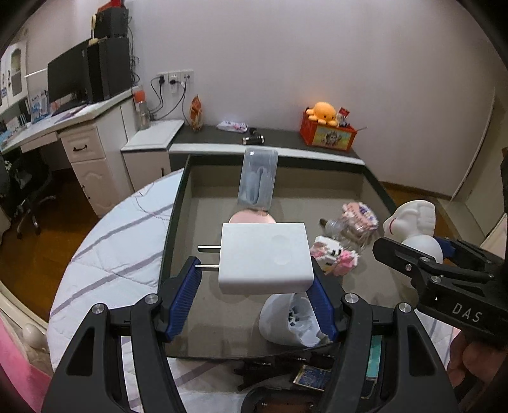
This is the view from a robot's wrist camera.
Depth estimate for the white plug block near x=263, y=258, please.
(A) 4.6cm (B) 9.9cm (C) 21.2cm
(B)
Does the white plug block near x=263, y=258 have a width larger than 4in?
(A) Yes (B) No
(B)
